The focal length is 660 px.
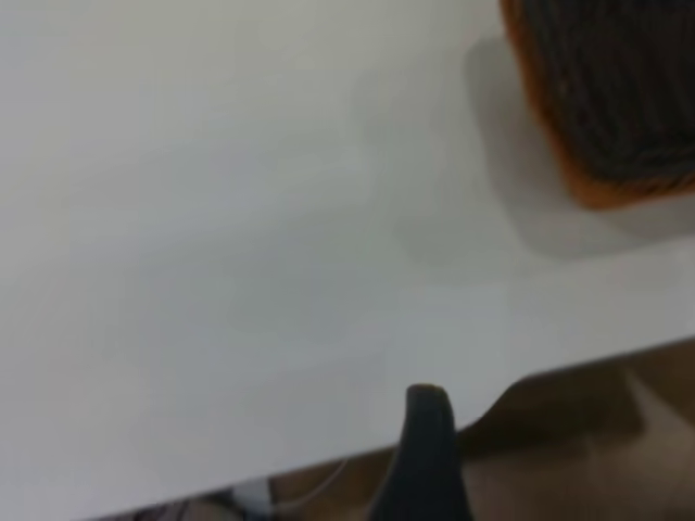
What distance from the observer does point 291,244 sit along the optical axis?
49.2 cm

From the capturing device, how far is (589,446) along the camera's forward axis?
1.16 m

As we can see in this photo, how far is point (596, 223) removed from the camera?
0.48m

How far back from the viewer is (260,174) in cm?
51.5

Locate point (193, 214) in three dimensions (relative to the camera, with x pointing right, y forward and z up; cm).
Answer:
(-12.2, 50.6, 4.1)

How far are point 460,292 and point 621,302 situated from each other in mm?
110

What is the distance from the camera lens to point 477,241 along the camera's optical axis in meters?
0.48

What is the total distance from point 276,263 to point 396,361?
0.12 meters

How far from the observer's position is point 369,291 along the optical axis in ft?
1.56

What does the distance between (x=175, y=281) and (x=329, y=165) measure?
0.478 ft

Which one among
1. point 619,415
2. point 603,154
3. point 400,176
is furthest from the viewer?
point 619,415

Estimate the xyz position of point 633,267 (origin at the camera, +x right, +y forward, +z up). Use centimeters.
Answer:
(19.7, 47.3, 0.1)

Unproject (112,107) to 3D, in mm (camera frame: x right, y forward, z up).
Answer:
(-196, 543, 130)

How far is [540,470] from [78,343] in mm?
898

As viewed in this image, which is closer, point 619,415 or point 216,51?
point 216,51

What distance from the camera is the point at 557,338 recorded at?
1.493 ft

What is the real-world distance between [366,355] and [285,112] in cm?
21.1

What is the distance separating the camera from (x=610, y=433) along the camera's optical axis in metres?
1.17

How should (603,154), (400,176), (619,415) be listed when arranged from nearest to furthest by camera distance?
(603,154) → (400,176) → (619,415)

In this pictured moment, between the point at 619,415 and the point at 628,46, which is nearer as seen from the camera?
the point at 628,46

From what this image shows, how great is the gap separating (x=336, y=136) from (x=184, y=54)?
152 mm

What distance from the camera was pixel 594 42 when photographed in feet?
1.61

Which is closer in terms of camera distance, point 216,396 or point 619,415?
point 216,396
